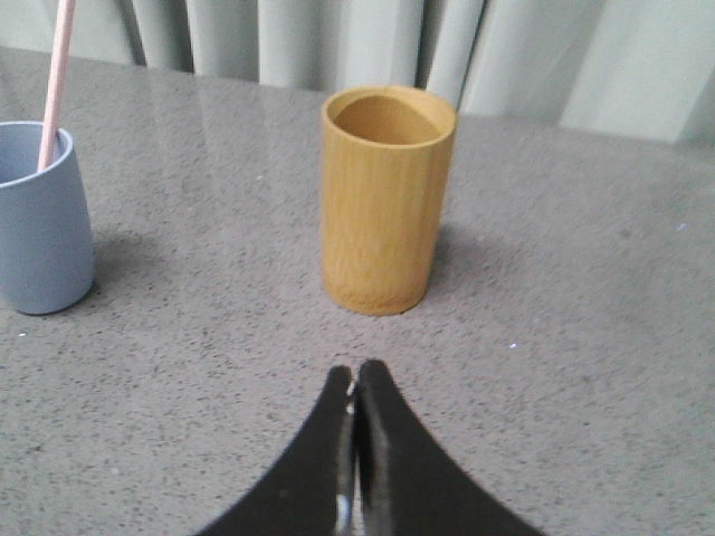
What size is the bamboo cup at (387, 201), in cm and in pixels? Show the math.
Real size ~ 14.6 cm
Endpoints: (387, 314), (389, 86)
Apparent size = sqrt((389 - 387)**2 + (314 - 86)**2) = 228 px
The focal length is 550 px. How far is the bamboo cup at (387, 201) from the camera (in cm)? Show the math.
Depth = focal length * real size / apparent size = 550 * 14.6 / 228 = 35.2 cm
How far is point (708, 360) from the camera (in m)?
0.356
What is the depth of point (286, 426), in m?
0.300
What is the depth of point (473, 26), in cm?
57.2
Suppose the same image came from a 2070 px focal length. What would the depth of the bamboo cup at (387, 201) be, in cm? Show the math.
Depth = focal length * real size / apparent size = 2070 * 14.6 / 228 = 132.6 cm
